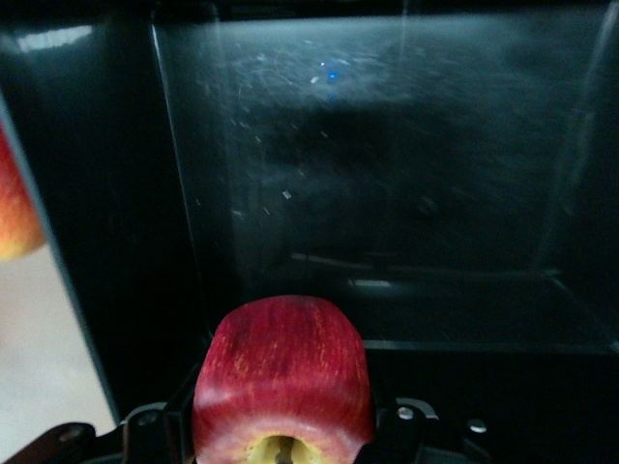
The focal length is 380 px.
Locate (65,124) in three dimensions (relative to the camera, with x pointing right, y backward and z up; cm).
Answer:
(-9.4, -14.1, 4.3)

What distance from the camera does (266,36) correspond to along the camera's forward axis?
0.191 metres

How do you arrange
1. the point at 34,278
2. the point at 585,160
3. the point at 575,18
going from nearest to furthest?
the point at 575,18, the point at 585,160, the point at 34,278

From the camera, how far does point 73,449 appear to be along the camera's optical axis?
0.322 ft

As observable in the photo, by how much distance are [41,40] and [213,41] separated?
0.085m

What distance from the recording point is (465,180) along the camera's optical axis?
8.55 inches

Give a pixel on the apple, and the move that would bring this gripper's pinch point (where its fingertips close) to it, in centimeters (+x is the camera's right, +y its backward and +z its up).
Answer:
(281,381), offset (0.1, 4.9, 1.7)

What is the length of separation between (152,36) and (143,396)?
0.190 metres

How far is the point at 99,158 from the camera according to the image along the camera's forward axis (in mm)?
159

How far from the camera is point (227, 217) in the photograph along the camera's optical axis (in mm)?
238

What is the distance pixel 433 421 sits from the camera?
115 millimetres

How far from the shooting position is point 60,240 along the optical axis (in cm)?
14.1

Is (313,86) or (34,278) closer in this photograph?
(313,86)

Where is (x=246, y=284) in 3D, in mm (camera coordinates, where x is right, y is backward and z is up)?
(-46, -259, -34)

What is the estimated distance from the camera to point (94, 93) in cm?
15.5

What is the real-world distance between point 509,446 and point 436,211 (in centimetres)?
15.0

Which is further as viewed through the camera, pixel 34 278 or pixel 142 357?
pixel 34 278

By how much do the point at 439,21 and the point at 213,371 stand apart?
0.188 metres
